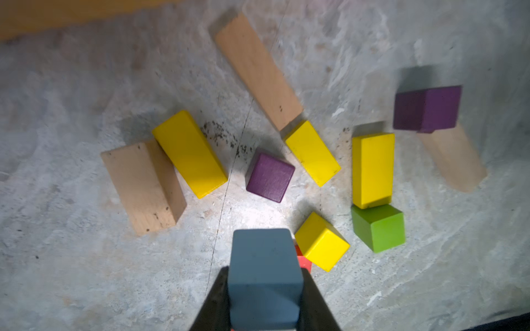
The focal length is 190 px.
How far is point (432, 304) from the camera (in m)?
0.232
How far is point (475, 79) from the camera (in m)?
0.170
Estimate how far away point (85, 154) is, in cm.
14.7
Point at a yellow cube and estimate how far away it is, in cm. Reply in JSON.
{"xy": [323, 245], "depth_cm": 15.6}
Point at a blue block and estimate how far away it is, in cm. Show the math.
Pixel: (265, 278)
Endpoints: (227, 280), (302, 278)
Size in the image = sqrt((302 - 227)^2 + (280 - 278)^2) = 75 px
Physical size ≈ 3.2 cm
Distance from the camera = focal length * physical size / size in the image = 190 * 3.2 / 75 = 8.1 cm
